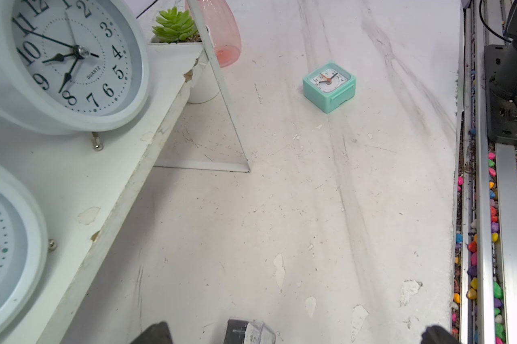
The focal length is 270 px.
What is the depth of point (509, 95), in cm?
36.8
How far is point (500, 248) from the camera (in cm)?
28.4
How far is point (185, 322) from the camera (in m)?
0.273
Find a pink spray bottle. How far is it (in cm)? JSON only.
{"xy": [217, 14], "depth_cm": 46.2}
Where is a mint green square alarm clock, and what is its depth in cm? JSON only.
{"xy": [330, 83], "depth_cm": 41.2}
